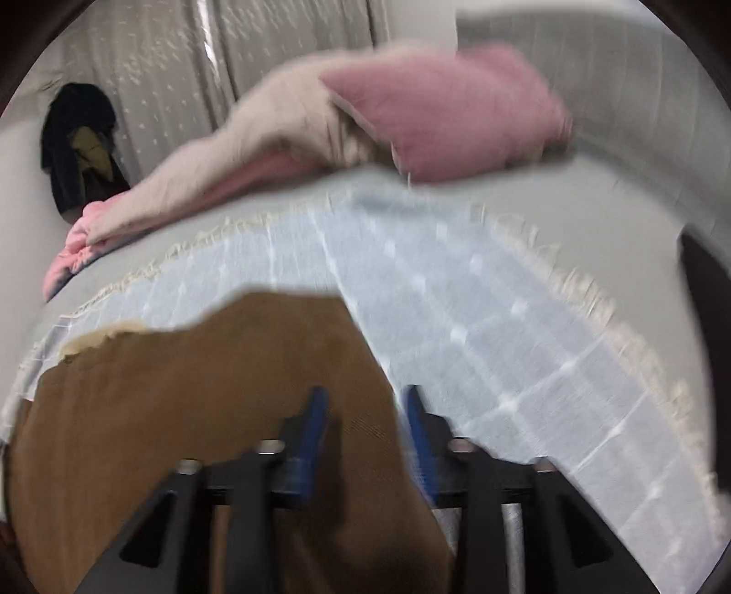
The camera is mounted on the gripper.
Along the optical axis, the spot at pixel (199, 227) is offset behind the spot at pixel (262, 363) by 20.6 centimetres.
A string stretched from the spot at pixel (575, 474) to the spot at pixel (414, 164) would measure 45.3 centimetres.
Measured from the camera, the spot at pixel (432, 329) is 22.7 centimetres away.
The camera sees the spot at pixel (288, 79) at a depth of 40.6 centimetres.
